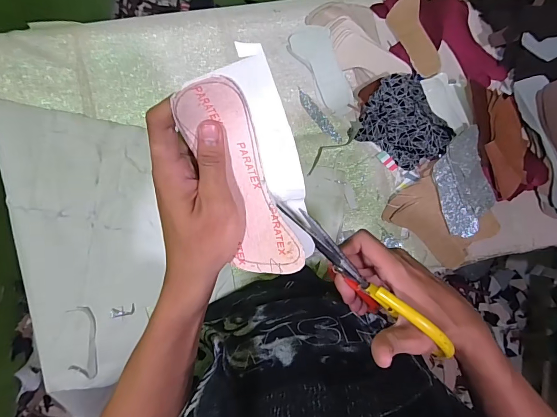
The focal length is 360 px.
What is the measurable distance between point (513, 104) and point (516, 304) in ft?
3.722

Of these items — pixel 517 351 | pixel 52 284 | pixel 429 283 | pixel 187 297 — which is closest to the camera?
pixel 187 297

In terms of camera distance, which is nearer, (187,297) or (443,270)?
(187,297)

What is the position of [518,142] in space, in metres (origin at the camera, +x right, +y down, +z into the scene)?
(0.503, -0.137, 0.708)

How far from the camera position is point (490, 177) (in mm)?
707

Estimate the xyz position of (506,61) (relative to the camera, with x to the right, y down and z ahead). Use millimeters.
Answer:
(478, -306, 712)

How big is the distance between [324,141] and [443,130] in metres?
0.229

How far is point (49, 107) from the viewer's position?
2.215 ft

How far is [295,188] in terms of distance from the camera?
294mm

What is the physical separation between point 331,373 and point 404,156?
515 millimetres

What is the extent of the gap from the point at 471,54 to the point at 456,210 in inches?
13.35

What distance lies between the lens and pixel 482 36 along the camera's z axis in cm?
73.4

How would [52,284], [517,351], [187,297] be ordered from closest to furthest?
[187,297] → [52,284] → [517,351]

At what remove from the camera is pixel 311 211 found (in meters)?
0.700

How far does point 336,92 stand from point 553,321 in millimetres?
1273

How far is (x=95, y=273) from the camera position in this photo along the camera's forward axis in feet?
2.205

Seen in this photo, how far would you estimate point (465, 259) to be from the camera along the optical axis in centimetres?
70.0

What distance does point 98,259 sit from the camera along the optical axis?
677 mm

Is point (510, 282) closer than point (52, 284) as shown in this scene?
No

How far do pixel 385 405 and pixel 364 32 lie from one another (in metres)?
0.682

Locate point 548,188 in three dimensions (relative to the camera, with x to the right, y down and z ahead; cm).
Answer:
(57.5, -4.3, 71.3)

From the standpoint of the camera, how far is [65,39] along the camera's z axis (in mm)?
686

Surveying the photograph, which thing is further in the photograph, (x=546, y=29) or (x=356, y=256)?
(x=546, y=29)
